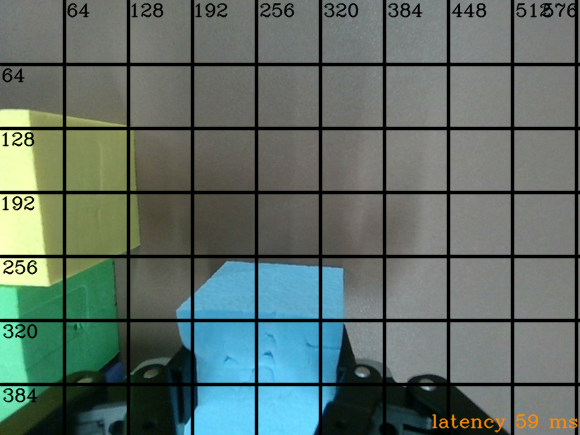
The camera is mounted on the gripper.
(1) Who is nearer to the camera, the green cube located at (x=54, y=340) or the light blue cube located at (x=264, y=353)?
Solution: The light blue cube.
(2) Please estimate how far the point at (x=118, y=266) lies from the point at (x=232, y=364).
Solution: Straight line: 95 millimeters.
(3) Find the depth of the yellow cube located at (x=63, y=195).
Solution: About 129 millimeters from the camera.
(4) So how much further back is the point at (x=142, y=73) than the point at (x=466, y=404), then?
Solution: Roughly 69 millimeters farther from the camera.
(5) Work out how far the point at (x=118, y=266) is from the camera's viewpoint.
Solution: Approximately 185 millimeters.
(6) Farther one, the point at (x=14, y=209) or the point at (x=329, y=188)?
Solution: The point at (x=329, y=188) is more distant.
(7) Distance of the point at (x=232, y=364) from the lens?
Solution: 128 millimeters, roughly.
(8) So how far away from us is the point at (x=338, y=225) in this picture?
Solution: Maybe 169 millimeters.
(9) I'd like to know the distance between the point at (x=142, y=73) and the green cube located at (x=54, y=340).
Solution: Close to 125 millimeters.
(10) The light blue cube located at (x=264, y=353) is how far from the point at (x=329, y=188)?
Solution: That's roughly 80 millimeters.
